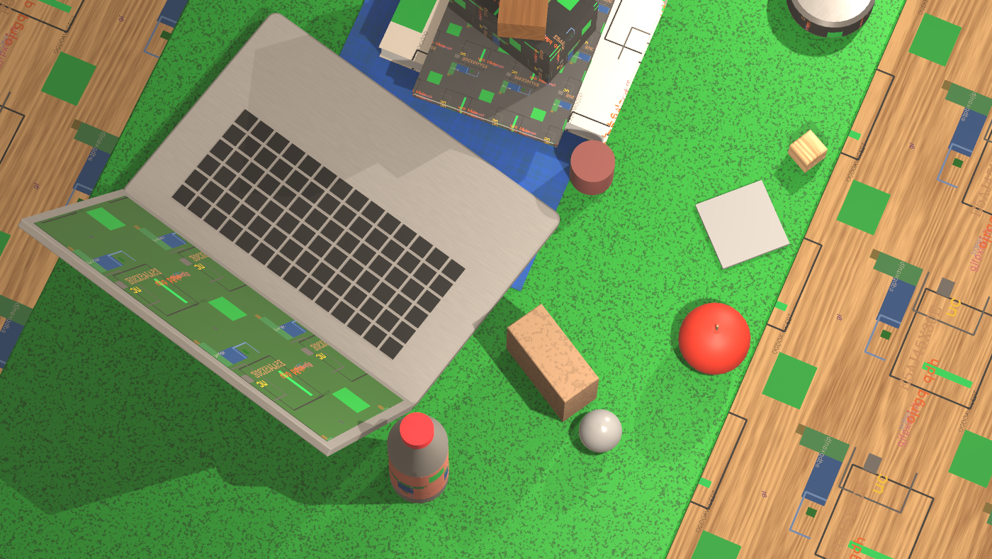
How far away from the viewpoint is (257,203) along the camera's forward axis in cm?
317.6

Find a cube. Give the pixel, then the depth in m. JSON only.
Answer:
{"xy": [807, 151], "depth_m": 3.183}

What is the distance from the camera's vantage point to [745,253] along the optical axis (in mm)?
3175

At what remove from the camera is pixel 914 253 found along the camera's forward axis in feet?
13.060

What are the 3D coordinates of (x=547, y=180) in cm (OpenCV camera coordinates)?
(4.9, -9.4, 319.8)

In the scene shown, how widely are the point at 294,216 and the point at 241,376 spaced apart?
0.271 meters

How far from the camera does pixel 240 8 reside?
10.662 feet

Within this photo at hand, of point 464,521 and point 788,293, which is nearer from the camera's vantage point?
point 464,521

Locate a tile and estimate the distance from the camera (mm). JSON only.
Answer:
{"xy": [742, 224], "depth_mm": 3184}

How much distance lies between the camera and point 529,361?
3.088m

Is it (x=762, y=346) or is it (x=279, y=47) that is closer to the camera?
(x=279, y=47)

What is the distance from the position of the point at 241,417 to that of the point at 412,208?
25.5 centimetres

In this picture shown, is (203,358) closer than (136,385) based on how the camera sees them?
Yes

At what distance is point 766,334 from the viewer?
155.46 inches

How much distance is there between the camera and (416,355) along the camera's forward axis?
10.280ft

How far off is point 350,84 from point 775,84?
40.7 centimetres

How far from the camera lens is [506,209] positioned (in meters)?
3.177

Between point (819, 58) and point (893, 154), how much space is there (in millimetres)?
798

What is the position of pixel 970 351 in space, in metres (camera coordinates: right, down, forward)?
(0.555, 0.084, 3.945)
